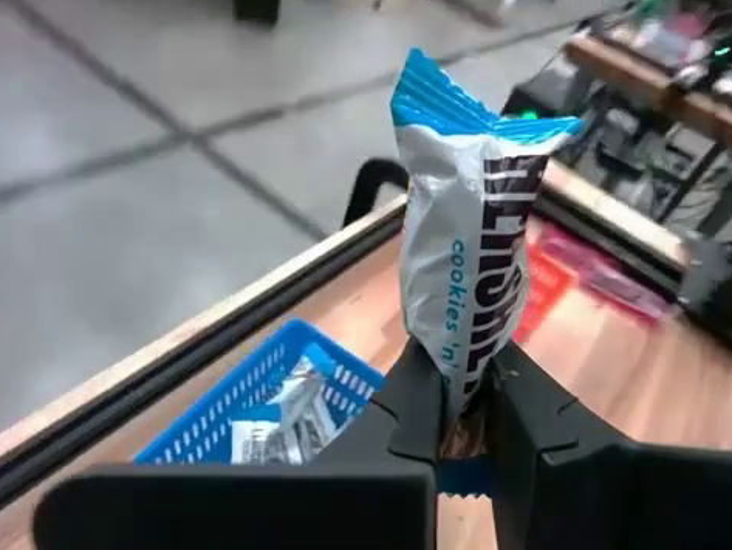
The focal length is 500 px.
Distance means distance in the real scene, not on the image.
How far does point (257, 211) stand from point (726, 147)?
5.026ft

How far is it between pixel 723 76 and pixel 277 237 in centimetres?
149.1

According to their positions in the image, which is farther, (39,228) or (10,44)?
(10,44)

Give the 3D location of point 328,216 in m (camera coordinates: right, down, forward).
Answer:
(-0.139, -0.229, 1.974)

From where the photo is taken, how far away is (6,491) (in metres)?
0.307

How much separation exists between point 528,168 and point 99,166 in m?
2.065

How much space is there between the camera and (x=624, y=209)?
750 mm

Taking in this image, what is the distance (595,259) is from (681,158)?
8.432ft

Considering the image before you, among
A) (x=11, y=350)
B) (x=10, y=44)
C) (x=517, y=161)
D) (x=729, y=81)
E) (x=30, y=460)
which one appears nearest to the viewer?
(x=517, y=161)

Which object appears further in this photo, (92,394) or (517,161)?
(92,394)

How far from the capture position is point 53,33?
244.3 cm

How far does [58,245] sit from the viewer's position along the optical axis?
1.567 metres

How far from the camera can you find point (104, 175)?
1.834 m

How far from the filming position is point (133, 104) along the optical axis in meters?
2.199

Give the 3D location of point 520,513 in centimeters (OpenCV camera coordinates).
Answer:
(2.3, 3.5, 7.2)

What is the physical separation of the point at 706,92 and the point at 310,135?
1.602m

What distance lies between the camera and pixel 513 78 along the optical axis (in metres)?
3.578

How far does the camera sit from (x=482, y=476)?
91mm

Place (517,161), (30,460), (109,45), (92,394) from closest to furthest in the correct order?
(517,161)
(30,460)
(92,394)
(109,45)

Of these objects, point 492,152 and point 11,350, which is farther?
point 11,350

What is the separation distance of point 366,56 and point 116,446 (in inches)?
127.30

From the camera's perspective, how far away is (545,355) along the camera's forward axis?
1.627ft

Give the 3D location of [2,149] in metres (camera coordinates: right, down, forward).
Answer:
(-1.232, -0.427, 1.807)
